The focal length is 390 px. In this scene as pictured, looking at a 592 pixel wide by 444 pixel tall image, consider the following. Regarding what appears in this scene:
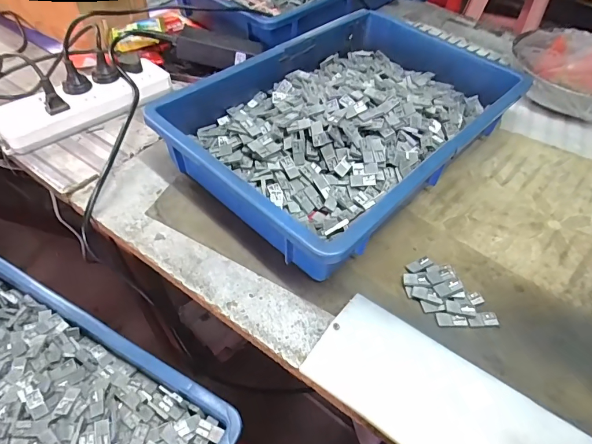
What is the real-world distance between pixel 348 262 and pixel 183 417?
0.248m

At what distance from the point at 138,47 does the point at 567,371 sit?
28.55 inches

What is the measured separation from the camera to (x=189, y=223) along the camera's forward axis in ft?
1.447

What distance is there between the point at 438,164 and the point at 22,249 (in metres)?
1.260

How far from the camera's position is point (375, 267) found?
1.356 ft

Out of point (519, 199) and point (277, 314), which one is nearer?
point (277, 314)

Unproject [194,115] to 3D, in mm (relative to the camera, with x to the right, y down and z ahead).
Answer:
(-130, -136, 498)

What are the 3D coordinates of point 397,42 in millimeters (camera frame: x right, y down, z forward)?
(166, -293, 632)

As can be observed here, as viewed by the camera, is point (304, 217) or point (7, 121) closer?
point (304, 217)

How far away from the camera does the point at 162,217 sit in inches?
17.53

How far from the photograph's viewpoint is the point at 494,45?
2.475 feet

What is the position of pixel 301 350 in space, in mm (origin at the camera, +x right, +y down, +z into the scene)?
(5, 117, 352)

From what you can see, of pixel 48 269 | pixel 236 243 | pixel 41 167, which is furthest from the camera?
pixel 48 269

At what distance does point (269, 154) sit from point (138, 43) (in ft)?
1.228

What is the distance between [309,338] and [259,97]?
13.88 inches

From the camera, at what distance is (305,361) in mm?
345

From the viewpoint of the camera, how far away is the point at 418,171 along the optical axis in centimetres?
39.7

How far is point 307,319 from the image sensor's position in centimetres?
37.3

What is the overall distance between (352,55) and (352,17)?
0.057 m

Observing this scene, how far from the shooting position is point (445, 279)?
0.390 metres

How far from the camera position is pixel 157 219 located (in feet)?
1.453

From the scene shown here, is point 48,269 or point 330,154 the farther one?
point 48,269

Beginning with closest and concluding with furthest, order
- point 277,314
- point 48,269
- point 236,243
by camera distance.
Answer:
1. point 277,314
2. point 236,243
3. point 48,269
